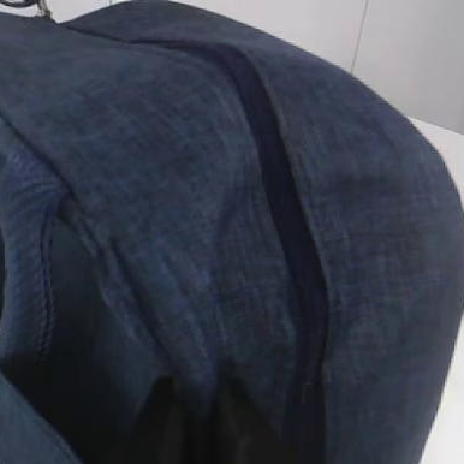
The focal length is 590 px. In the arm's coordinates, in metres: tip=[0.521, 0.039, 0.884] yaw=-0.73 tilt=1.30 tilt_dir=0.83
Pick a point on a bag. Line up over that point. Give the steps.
Bag: pixel (152, 192)
Spot straight below the gripper: (199, 424)
Gap right in the picture ≈ -0.013 m
Gap up in the picture ≈ 0.026 m
Picture right, in the arm's axes = (cos(yaw), sin(yaw)) = (cos(-0.73), sin(-0.73)) = (0.745, -0.667)
Picture up, in the arm's axes = (-sin(yaw), cos(yaw)) = (0.667, 0.745)
Move = gap right · picture right + gap up · picture up = -0.013 · (0.745, -0.667) + 0.026 · (0.667, 0.745) = (0.008, 0.028) m
Goal = tip + move = (0.521, 0.039) + (0.008, 0.028) = (0.529, 0.067) m
Distance to move = √(0.008² + 0.028²) = 0.029 m
Lined up before moving (within 0.02 m)? 0.029 ≥ 0.02, so no
